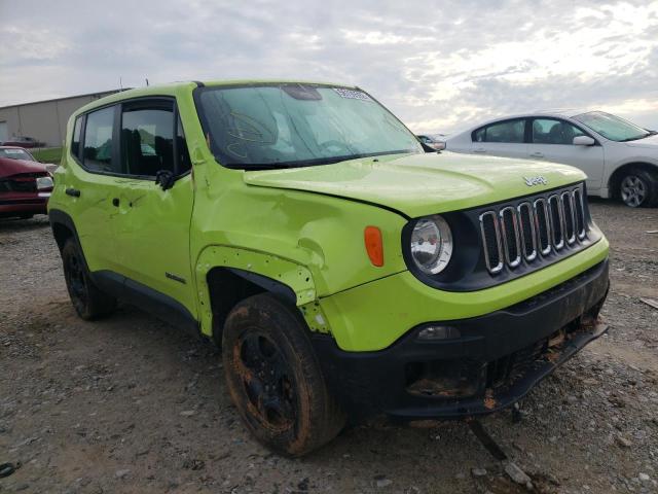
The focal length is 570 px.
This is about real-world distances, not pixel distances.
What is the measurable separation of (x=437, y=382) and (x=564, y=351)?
2.66 feet

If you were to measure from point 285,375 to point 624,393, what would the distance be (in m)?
1.98

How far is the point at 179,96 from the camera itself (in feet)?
10.8

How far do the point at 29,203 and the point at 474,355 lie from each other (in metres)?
10.1

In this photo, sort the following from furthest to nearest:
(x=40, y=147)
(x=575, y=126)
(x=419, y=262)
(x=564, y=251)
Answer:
(x=40, y=147)
(x=575, y=126)
(x=564, y=251)
(x=419, y=262)

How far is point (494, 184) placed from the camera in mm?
2473

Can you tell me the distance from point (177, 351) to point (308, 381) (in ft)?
6.78

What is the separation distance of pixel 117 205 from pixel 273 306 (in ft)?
5.82

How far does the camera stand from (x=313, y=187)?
2451 mm

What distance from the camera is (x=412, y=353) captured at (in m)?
2.18

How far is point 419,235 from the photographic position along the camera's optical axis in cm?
225

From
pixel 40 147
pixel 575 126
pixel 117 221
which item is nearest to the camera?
pixel 117 221

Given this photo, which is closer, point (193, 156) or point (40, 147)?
point (193, 156)

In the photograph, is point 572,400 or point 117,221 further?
point 117,221

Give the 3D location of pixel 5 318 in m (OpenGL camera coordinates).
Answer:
(-2.98, -0.66, -5.30)

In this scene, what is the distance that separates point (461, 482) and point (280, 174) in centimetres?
163

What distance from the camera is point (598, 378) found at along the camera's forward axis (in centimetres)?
341

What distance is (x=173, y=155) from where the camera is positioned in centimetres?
329

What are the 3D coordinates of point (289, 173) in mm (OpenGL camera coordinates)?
(-194, 360, -2814)

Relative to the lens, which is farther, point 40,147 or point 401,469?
point 40,147

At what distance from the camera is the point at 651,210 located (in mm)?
8578

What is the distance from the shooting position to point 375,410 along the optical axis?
7.63ft

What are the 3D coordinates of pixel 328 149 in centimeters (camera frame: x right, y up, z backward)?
(0, 55, -324)
